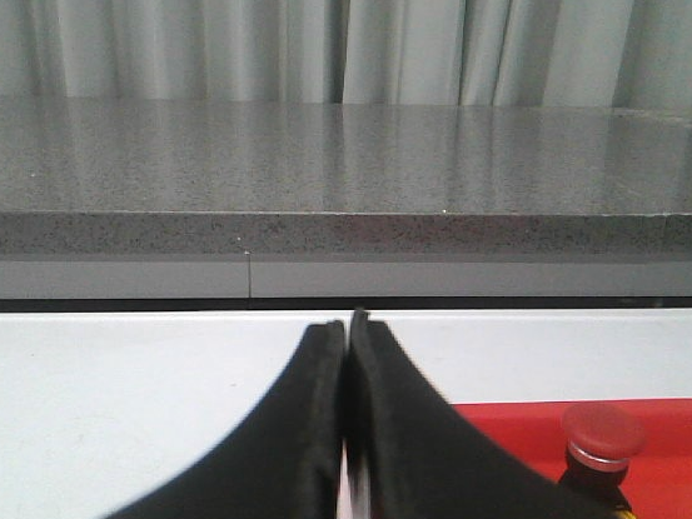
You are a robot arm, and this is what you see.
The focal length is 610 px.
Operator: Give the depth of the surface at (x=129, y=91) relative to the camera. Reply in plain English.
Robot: From where the picture was taken, the surface at (x=129, y=91) is about 1165 mm away.
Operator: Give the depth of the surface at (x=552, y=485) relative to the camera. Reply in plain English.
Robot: From where the picture was taken, the surface at (x=552, y=485) is about 66 mm away.
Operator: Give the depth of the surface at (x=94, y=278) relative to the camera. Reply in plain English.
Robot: From where the picture was taken, the surface at (x=94, y=278) is about 563 mm away.
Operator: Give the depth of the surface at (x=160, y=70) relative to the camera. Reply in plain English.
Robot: From where the picture was taken, the surface at (x=160, y=70) is about 1139 mm away.
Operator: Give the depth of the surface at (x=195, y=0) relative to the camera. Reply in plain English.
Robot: From where the picture was taken, the surface at (x=195, y=0) is about 1131 mm away.
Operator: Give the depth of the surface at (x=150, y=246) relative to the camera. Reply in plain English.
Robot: From where the picture was taken, the surface at (x=150, y=246) is about 550 mm away.
